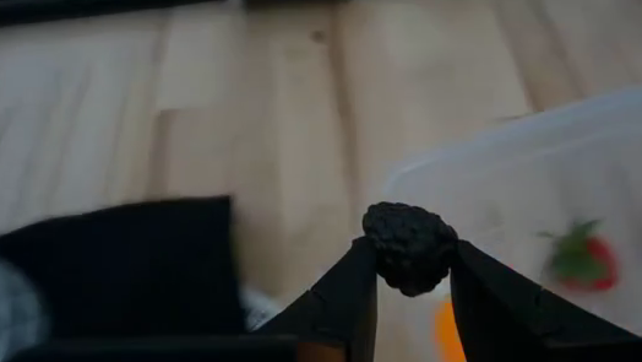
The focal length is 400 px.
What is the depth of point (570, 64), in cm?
31.1
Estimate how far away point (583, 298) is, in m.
0.230
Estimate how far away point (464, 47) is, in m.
0.322
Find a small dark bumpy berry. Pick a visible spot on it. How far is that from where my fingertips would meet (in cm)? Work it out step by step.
Where the fingertips would meet: pixel (415, 263), depth ≈ 11.0 cm
Small dark bumpy berry: pixel (408, 248), depth ≈ 10.1 cm
Ahead = object depth − fingertip depth = 10.1 − 11.0 = -0.9 cm
Right of the fingertips ≈ -0.2 cm
Down from the fingertips ≈ -0.5 cm
Straight-line distance = √(ahead² + right² + down²) = √((-0.9)² + (-0.2)² + (-0.5)²) = 1.0 cm
